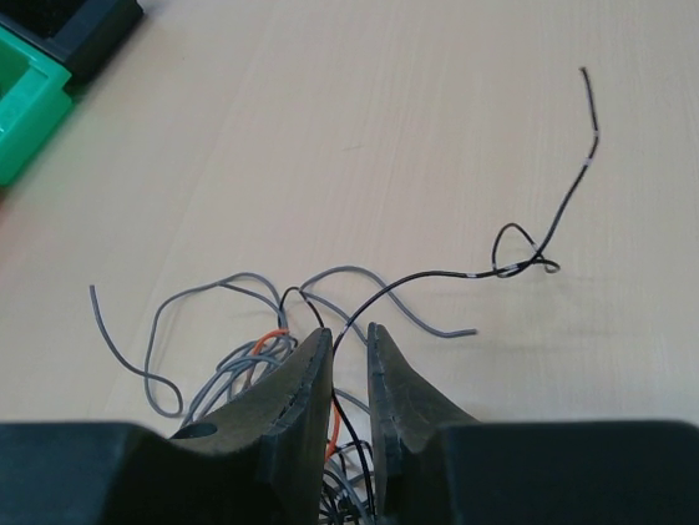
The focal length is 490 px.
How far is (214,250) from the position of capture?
0.940 ft

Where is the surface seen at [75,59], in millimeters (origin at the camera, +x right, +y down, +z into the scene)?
(-241, -178, 441)

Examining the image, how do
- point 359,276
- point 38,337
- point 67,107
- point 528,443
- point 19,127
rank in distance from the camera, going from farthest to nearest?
1. point 67,107
2. point 19,127
3. point 38,337
4. point 359,276
5. point 528,443

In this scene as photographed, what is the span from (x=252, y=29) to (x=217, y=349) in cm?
27.5

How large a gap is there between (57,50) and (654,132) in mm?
463

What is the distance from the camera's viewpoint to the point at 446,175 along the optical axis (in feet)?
0.80

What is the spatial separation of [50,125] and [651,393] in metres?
0.50

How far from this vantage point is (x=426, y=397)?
0.09m

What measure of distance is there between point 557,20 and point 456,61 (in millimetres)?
57

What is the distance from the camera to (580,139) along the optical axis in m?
0.22

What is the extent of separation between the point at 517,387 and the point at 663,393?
0.157ft

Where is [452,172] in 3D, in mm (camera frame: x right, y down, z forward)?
(51, -44, 243)

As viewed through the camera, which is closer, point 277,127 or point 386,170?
point 386,170

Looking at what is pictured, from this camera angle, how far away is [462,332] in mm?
199

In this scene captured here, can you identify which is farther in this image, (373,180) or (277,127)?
(277,127)

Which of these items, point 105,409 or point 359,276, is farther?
point 105,409

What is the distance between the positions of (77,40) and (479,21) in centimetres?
35.4

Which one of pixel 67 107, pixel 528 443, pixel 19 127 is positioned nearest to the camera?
pixel 528 443

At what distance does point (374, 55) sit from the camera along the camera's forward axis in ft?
1.04

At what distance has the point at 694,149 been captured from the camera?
198 mm

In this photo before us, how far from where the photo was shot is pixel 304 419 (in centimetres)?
8.3

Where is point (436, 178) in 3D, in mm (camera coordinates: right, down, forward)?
(44, -42, 246)

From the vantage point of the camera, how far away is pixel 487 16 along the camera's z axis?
291 millimetres
